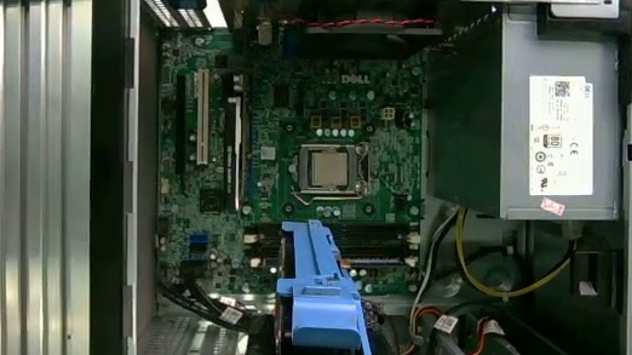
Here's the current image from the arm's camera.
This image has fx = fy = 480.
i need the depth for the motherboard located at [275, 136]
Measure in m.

0.445 m

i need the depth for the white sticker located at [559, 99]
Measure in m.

0.310 m

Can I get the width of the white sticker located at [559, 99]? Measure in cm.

4.2 cm

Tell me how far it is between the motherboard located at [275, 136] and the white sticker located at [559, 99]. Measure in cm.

23.3 cm

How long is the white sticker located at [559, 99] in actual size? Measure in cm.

7.7 cm

